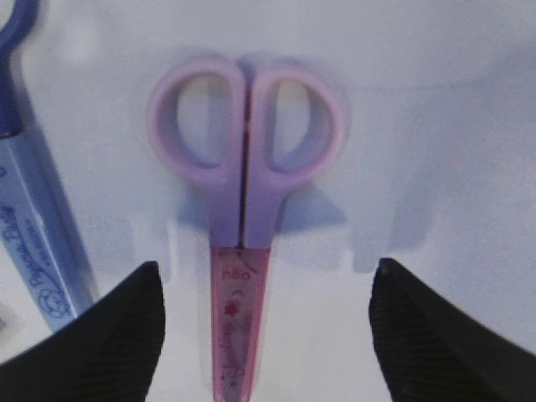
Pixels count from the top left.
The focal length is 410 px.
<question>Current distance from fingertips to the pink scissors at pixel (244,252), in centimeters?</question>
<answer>0.9 cm</answer>
